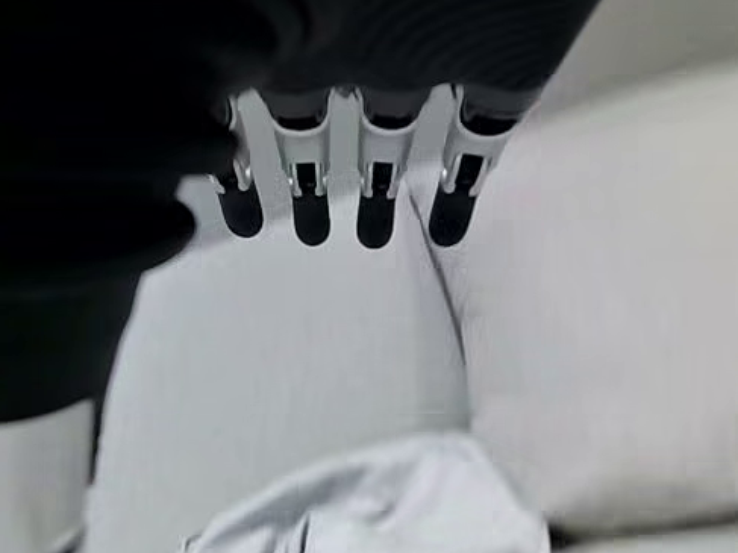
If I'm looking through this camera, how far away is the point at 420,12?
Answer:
2.7 inches
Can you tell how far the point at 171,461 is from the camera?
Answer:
15.7 inches
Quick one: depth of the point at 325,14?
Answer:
2.5 inches
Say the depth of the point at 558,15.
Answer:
2.9 inches
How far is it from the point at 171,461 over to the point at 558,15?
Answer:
16.9 inches
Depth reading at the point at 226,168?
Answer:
2.5 inches
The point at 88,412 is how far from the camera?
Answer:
2.4 inches
